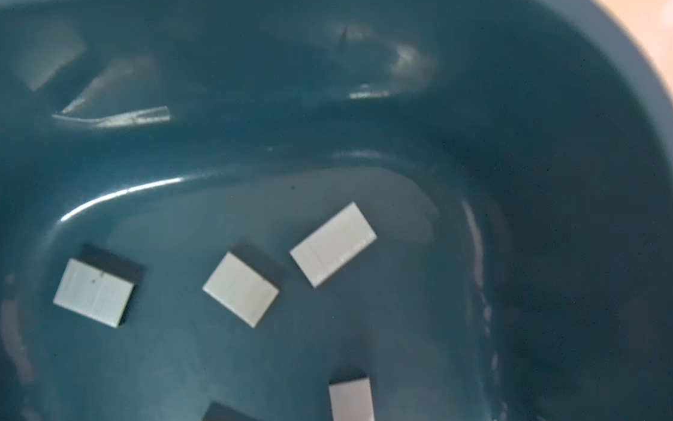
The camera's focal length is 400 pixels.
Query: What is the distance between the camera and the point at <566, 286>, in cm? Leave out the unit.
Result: 9.7
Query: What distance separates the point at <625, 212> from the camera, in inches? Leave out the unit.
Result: 3.0
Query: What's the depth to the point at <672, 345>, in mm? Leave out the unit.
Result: 71
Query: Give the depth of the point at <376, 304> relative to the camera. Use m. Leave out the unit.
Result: 0.121
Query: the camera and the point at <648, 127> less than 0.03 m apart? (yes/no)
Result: no
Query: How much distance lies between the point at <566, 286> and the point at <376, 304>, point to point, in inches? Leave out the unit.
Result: 2.1
